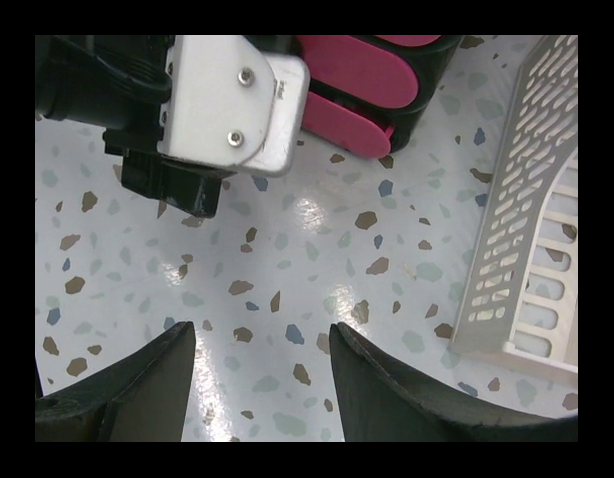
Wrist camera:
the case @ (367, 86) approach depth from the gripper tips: 176 mm.
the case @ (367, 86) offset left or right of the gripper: Right by 67 mm.
